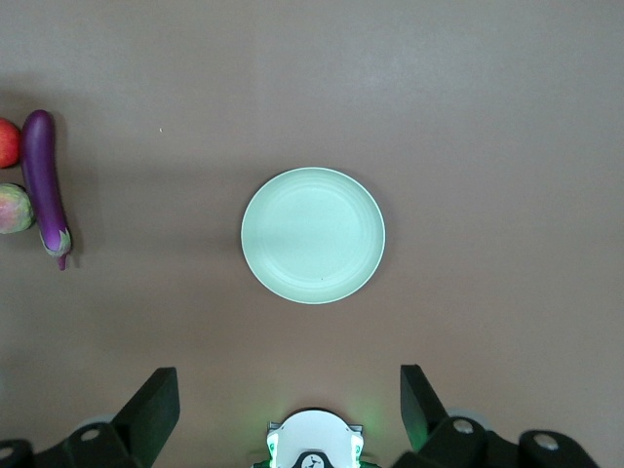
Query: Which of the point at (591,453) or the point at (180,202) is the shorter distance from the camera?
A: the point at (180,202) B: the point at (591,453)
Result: A
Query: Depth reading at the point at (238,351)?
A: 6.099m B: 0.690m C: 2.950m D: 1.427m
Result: B
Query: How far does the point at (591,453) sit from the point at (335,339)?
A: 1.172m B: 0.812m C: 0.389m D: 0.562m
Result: D
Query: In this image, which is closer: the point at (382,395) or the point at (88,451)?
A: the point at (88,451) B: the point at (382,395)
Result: A
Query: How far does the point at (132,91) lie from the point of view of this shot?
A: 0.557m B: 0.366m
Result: A
